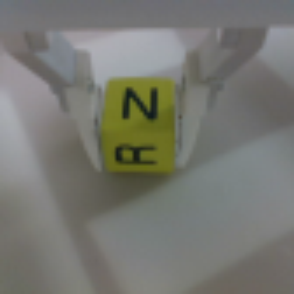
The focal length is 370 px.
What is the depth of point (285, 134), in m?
0.200
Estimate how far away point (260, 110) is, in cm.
21.0
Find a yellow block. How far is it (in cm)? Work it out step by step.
Location: (138, 124)
Opposite edges: (138, 78), (138, 169)
Size in pixels = 169 - 78 = 91 px
True size ≈ 4.3 cm
Distance = focal length × true size / size in pixels = 370 × 4.3 / 91 = 17.5 cm
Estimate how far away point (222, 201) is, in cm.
17.6
